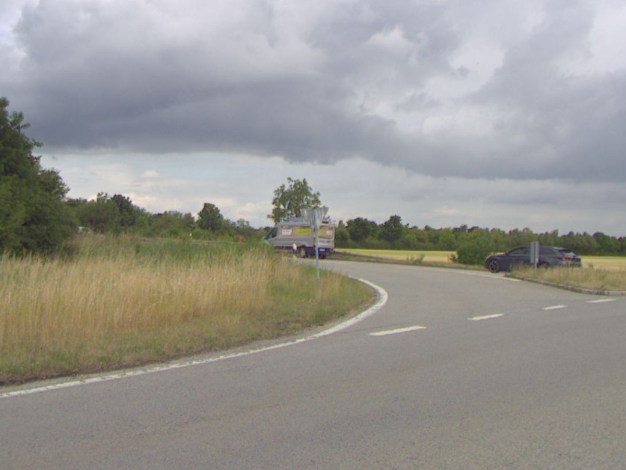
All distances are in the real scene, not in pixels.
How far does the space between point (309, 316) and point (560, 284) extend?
11.6 metres

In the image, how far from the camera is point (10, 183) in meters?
27.1

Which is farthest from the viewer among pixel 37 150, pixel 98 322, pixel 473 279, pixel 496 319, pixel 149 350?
pixel 37 150

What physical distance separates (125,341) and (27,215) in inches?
799

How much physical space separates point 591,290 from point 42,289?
552 inches

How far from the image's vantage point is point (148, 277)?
14.5 metres

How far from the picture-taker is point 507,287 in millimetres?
20521

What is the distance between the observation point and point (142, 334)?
1026cm

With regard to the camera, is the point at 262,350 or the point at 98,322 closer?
the point at 262,350

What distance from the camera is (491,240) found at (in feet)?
177

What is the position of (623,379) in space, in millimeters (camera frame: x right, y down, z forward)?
(3138, 1435, 8337)

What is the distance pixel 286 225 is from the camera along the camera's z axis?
168 feet

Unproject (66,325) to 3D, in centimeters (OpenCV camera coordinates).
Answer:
(-377, 135, 1086)

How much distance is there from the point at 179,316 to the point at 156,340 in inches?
138

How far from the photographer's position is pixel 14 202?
2484 centimetres

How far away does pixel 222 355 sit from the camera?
8.90 meters

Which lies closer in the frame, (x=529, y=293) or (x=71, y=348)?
(x=71, y=348)

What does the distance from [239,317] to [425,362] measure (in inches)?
178

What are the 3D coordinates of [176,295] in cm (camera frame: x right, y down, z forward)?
(-260, 111, 1372)

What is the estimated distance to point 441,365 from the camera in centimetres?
860

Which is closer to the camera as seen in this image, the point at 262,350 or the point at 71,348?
the point at 71,348

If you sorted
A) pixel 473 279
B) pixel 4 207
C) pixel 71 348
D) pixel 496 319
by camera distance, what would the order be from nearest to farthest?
pixel 71 348 < pixel 496 319 < pixel 473 279 < pixel 4 207

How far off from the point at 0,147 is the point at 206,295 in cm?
1871
